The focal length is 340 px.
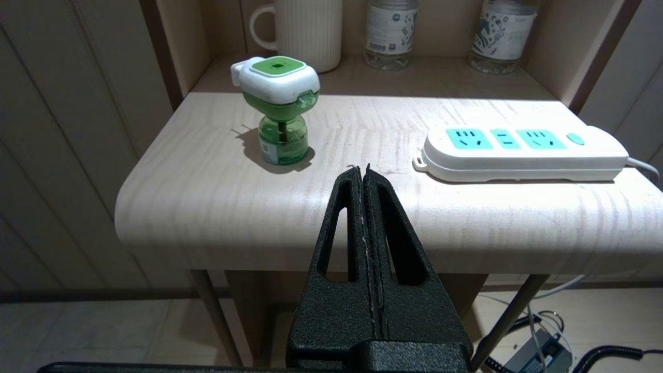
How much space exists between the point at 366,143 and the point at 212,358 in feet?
2.807

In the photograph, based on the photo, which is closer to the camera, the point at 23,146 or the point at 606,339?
the point at 23,146

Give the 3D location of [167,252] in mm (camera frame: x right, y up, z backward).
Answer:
(-139, -52, -287)

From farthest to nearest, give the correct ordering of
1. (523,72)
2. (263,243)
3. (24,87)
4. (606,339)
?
(606,339) → (24,87) → (523,72) → (263,243)

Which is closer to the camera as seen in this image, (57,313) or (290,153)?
(290,153)

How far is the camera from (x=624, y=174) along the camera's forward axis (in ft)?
0.993

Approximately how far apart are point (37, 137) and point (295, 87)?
720 mm

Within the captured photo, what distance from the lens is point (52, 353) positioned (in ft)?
3.148

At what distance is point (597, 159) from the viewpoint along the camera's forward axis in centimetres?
28.2

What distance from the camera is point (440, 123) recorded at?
0.376m

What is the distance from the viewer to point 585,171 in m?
0.290

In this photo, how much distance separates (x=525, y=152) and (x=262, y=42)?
0.385 metres

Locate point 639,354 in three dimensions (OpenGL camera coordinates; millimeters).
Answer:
(829, -437, -899)

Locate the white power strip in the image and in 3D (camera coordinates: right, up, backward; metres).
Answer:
(523, 152), at (0.162, 0.032, -0.281)

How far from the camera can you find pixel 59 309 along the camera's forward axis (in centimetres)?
104.8

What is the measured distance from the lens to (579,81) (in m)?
0.390

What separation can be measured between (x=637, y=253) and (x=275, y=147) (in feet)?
1.050

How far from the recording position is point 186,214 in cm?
27.6
